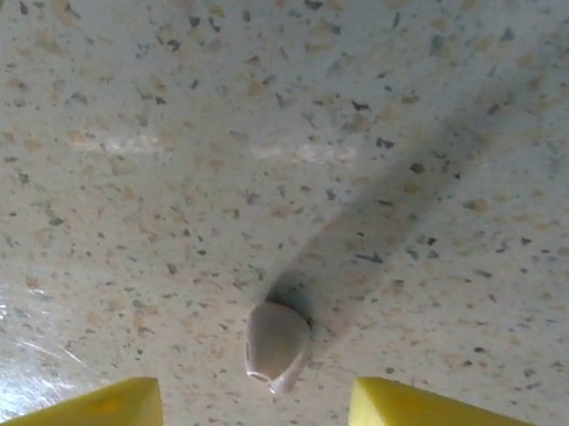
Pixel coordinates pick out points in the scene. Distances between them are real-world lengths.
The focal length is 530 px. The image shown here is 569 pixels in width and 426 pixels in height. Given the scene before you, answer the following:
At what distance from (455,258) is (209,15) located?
65 millimetres

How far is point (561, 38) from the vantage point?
0.255 feet

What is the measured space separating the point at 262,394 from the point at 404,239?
0.208ft

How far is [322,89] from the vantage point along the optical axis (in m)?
0.085

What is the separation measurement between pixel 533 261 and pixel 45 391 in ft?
0.438

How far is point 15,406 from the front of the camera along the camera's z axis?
15.7cm

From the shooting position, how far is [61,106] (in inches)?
3.54

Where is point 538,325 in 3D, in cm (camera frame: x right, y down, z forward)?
(5.4, 2.4, 11.5)

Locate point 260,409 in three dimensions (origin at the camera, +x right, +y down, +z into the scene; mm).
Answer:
(-7, 54, 145)

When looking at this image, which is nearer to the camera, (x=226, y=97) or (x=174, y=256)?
(x=226, y=97)

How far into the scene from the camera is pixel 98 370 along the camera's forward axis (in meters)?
0.140

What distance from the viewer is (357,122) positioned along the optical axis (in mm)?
88

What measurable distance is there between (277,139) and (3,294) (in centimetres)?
8.1

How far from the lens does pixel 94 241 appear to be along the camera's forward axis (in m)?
0.110

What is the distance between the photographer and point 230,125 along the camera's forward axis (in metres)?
0.090

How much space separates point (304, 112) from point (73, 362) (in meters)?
0.097

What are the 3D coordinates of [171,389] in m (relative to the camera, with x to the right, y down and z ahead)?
(-0.031, 0.048, 0.143)

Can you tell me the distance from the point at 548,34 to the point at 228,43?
4.7 centimetres

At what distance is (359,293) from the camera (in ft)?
0.372
